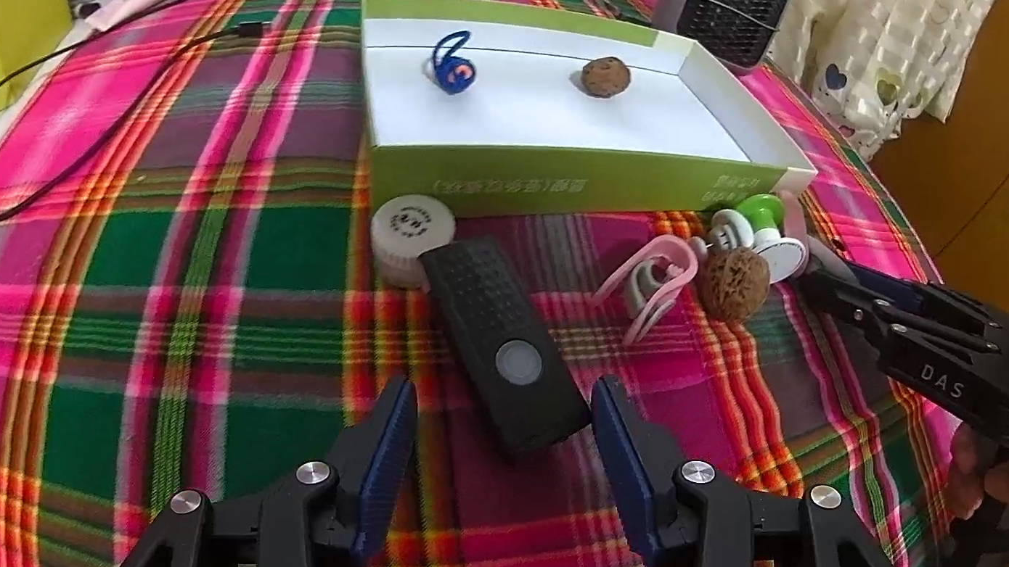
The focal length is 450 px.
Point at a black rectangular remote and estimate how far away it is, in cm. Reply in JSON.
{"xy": [507, 354], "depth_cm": 12.0}
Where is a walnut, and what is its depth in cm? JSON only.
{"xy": [733, 278], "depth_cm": 16.1}
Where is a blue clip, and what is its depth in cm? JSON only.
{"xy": [455, 75], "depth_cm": 21.2}
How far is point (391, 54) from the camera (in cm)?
23.3
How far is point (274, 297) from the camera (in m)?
0.14
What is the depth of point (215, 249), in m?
0.14
